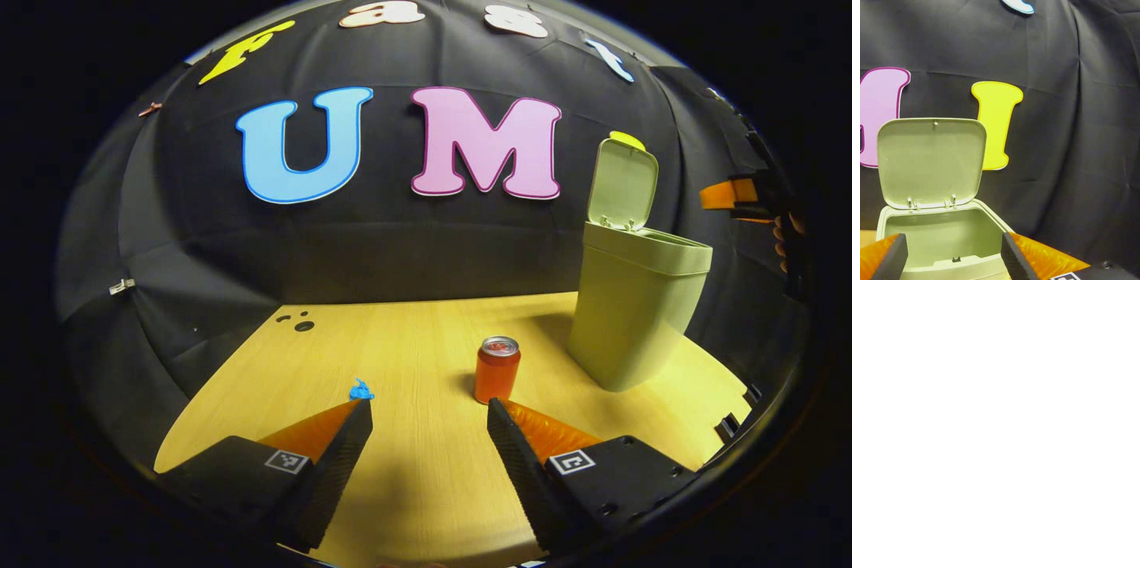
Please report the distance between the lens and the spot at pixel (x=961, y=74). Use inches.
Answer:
18.6
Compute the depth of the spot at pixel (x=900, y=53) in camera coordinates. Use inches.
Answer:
15.4
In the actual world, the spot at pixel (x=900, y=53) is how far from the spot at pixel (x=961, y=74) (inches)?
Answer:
6.8
